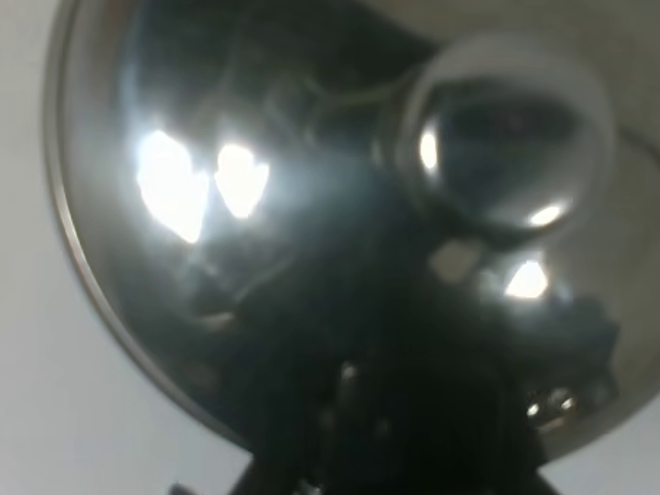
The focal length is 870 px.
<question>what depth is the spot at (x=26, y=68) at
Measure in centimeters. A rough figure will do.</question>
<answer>25 cm</answer>
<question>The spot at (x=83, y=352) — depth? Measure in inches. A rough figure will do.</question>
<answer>10 in</answer>
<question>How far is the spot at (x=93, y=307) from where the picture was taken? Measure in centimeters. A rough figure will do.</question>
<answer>24 cm</answer>
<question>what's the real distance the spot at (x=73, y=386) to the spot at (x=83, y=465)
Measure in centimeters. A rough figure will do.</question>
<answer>2 cm</answer>
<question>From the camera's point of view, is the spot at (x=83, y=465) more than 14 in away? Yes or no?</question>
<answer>No</answer>
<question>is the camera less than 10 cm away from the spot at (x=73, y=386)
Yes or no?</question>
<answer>No</answer>
